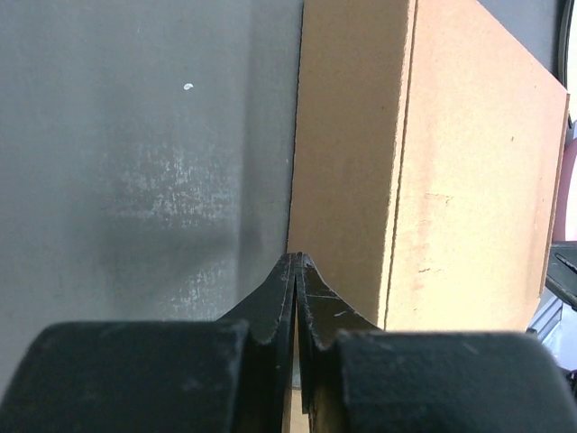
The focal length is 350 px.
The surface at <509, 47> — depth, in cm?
20.6
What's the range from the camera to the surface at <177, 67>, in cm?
13.8
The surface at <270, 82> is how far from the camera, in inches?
6.6
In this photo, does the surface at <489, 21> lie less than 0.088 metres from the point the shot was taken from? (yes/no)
No.
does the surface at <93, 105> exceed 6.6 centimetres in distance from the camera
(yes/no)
Yes.
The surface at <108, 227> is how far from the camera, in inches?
5.0
